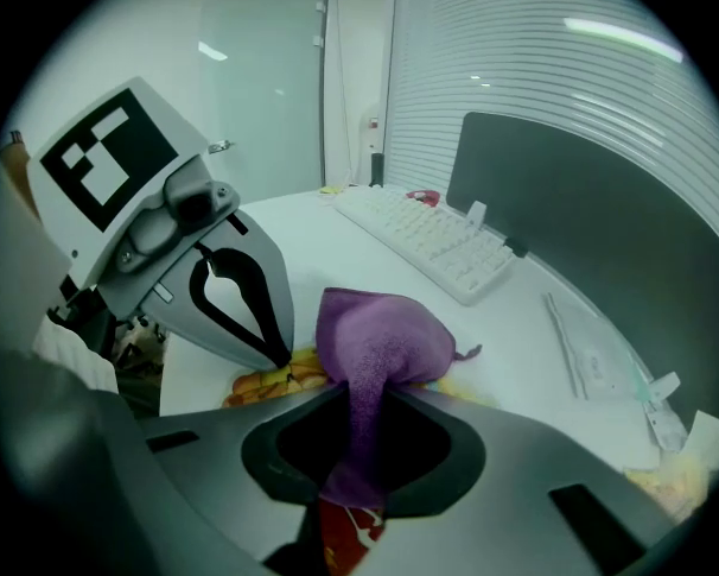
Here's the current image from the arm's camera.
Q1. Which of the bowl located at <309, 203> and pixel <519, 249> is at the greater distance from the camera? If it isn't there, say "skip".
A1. skip

Q2. What's the z-distance of the purple cloth located at <380, 336> from the camera? Report lengths in centimetres. Number only. If it isn't there, say "skip".
A2. 11.5

